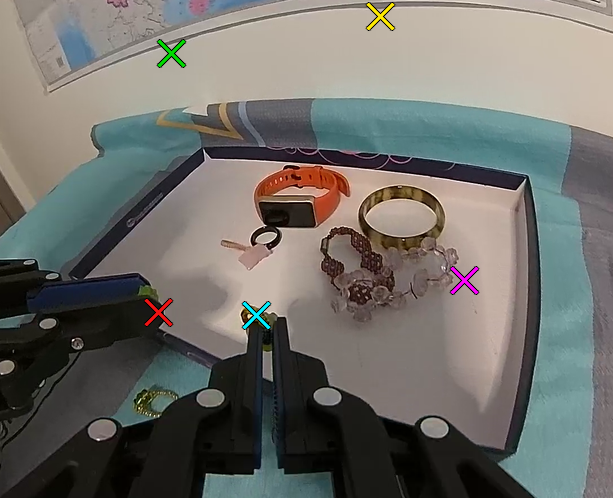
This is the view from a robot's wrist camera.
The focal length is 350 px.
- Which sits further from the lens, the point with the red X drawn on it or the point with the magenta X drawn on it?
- The point with the magenta X drawn on it.
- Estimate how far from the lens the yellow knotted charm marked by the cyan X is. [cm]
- Approx. 12.4 cm.
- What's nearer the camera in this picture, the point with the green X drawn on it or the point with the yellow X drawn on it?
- The point with the yellow X drawn on it.
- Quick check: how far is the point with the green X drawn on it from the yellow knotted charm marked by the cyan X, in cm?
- Approx. 40.0 cm.
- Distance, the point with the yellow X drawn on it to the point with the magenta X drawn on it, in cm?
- Approx. 23.2 cm.
